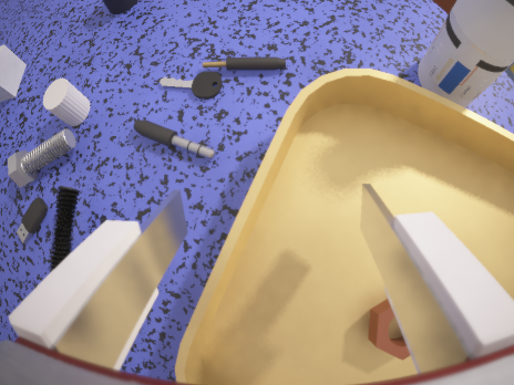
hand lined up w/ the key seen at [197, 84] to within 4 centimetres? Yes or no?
No.
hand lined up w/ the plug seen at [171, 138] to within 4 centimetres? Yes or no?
No.
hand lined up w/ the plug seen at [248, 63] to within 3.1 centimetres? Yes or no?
No.
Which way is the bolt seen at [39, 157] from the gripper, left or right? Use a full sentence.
Aligning the TCP with the bolt seen at [39, 157] requires a shift to the left.
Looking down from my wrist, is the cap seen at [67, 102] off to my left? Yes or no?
Yes.
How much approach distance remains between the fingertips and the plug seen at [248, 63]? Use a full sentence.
Only counting the approach direction, the plug seen at [248, 63] is forward of the fingertip plane by 3.1 inches.
